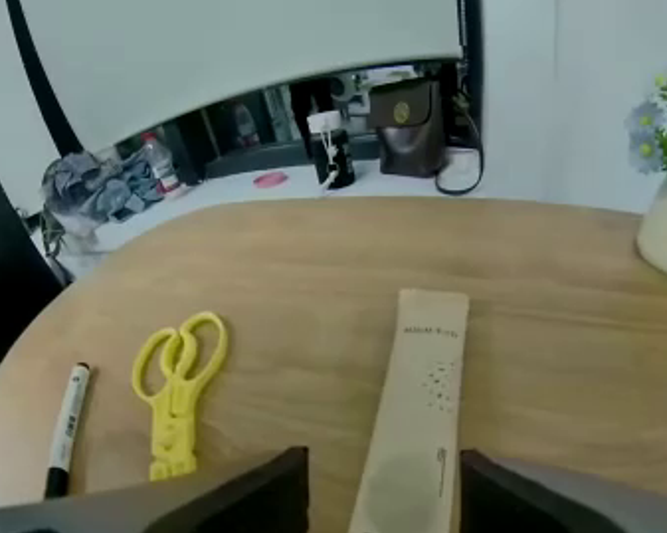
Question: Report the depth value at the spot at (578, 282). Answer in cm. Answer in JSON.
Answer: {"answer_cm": 19.1}

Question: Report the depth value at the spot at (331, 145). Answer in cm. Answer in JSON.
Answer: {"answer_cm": 60.2}

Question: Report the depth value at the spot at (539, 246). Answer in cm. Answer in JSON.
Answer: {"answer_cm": 23.8}

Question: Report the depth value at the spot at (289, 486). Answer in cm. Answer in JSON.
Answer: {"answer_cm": 7.5}

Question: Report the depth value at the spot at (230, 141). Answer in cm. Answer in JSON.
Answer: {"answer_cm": 115.2}

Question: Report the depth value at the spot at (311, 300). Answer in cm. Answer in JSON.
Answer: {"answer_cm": 24.7}

